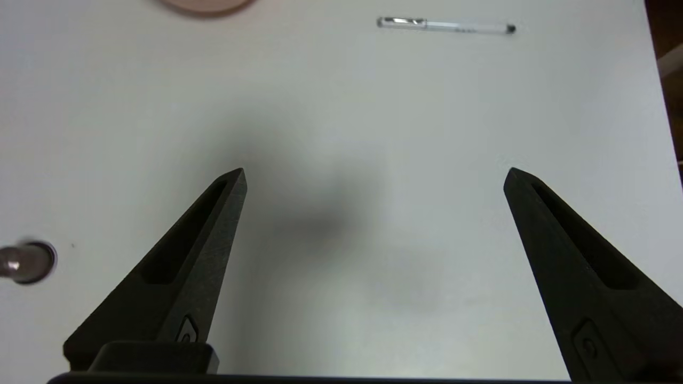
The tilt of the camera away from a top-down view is 16°.
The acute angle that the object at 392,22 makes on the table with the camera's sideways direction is 2°.
